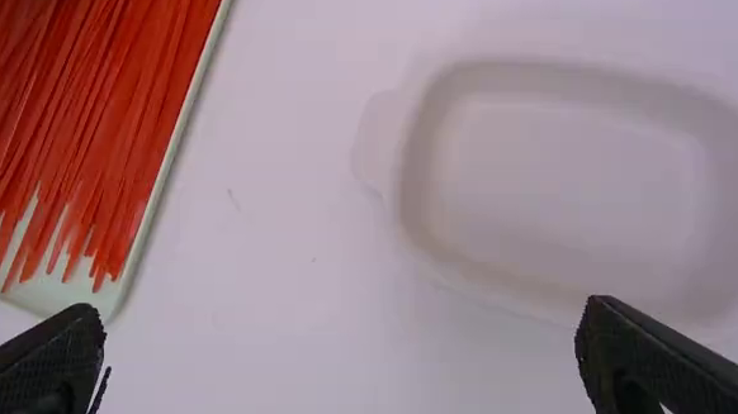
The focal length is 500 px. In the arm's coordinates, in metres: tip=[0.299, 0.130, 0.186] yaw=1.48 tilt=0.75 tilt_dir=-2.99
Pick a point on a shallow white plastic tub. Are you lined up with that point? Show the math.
Shallow white plastic tub: pixel (561, 177)
Where the gripper would land if lowered straight down: (424, 296)
Error right in the image ≈ 0.086 m
Error up in the image ≈ 0.069 m
Image right, in the arm's axes = (cos(yaw), sin(yaw)) = (cos(1.48), sin(1.48)) = (0.091, 0.996)
Image up, in the arm's axes = (-sin(yaw), cos(yaw)) = (-0.996, 0.091)
Move = error right * image right + error up * image up = 0.086 * (0.091, 0.996) + 0.069 * (-0.996, 0.091) = (-0.061, 0.092) m
New position = tip + move = (0.299, 0.130) + (-0.061, 0.092) = (0.238, 0.222) m
Length of the move = sqrt((-0.061)^2 + 0.092^2) = 0.110 m
Lined up (within 0.02 m)? 0.110 >= 0.02, so no
